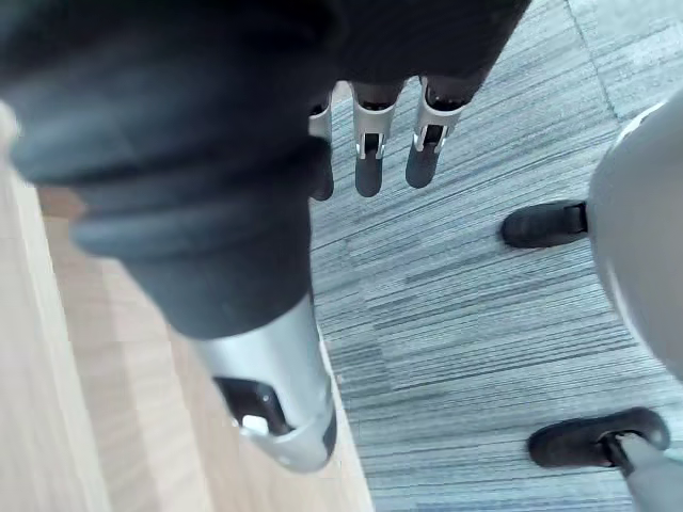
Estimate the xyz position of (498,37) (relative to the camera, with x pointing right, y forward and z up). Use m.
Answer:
(0.037, 0.072, 0.052)

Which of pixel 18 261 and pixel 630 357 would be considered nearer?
pixel 18 261

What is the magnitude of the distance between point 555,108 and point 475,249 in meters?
0.252

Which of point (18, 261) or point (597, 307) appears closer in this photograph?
point (18, 261)

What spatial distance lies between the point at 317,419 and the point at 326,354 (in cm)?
62.0

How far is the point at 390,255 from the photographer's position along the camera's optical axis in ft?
2.048

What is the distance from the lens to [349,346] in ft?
2.166

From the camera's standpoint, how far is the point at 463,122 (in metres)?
0.568

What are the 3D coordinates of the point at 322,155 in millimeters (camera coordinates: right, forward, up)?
(-2, 63, 22)

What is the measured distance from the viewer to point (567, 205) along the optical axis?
1.574 ft

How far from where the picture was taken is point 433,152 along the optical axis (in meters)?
0.159

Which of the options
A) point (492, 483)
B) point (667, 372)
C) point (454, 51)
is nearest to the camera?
point (454, 51)

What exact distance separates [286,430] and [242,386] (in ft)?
0.054

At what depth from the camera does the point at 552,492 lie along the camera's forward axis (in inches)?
20.58

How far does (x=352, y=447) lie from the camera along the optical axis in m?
0.653

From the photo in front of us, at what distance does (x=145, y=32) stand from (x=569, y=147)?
637 millimetres

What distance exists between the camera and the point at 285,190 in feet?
0.187

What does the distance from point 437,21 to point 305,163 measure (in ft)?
0.125

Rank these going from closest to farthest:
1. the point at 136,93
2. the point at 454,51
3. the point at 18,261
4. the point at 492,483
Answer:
1. the point at 136,93
2. the point at 454,51
3. the point at 18,261
4. the point at 492,483

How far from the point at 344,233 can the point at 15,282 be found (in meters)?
0.491

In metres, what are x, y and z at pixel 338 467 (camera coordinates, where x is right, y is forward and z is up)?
(0.012, 0.602, -0.373)

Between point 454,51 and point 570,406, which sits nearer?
point 454,51

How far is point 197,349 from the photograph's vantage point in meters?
0.069
